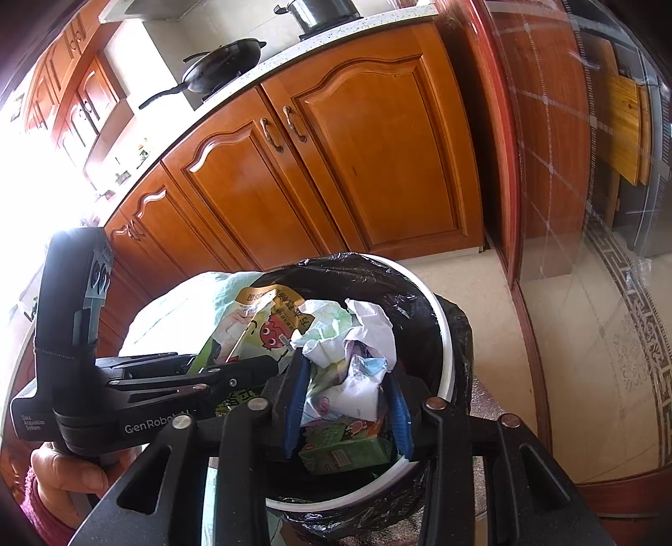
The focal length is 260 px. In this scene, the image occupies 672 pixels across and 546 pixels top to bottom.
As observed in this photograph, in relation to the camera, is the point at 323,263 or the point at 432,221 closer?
the point at 323,263

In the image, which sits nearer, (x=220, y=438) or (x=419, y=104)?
(x=220, y=438)

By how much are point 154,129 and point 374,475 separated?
1.428m

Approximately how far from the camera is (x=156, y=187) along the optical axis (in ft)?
2.411

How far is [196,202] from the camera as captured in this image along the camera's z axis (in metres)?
0.780

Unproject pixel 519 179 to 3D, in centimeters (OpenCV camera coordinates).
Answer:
(37.7, -23.1, 41.6)

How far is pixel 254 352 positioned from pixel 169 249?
114.3 cm

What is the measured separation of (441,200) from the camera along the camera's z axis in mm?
669

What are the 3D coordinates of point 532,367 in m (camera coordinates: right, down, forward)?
(0.470, 0.194, 0.486)

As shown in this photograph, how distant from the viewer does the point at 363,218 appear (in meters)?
0.765

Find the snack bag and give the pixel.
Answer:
[269, 319]

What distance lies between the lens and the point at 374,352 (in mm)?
106

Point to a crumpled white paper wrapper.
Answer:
[360,390]

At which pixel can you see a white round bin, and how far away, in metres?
[447,357], 0.125 metres

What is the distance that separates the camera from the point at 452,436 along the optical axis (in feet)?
0.198

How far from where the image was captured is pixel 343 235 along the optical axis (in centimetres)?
82.2

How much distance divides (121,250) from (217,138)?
1.014 m

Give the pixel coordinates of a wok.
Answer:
(226, 63)

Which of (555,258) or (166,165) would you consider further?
(166,165)

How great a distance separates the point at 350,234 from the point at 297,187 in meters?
0.225

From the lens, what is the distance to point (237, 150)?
622 millimetres

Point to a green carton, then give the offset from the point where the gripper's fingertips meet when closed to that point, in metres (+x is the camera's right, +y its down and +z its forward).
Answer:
(345, 448), offset (0.001, 0.034, -0.031)
